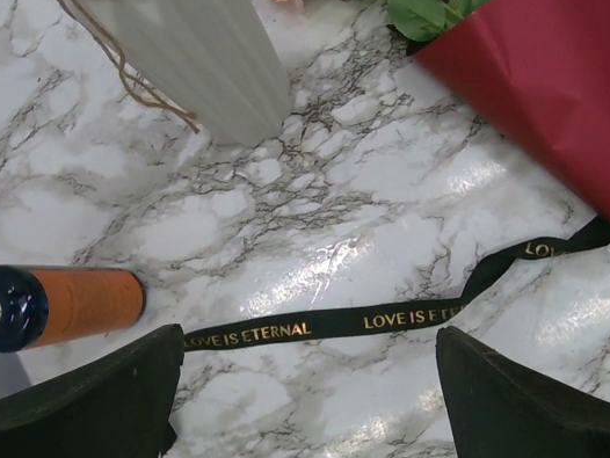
> Sideways move to line up with the black ribbon at column 418, row 313, please.
A. 8 centimetres to the left
B. 8 centimetres to the right
B
> The dark red paper at column 585, row 78 - right of the hand or not?
A. No
B. Yes
B
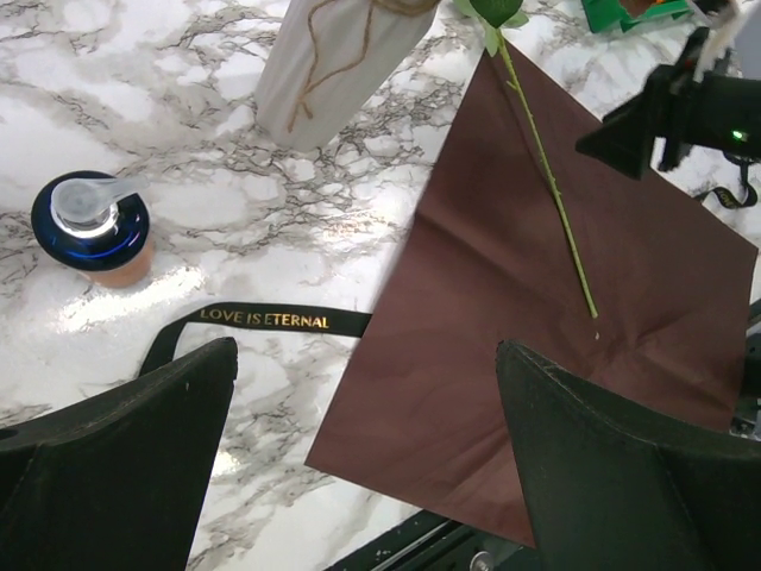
> Sideways move to line up with the white ribbed vase at column 339, row 23, please. A rough figure will do.
2 centimetres to the left
> The black ribbon at column 233, row 314 - right of the hand or not?
A. No
B. Yes
A
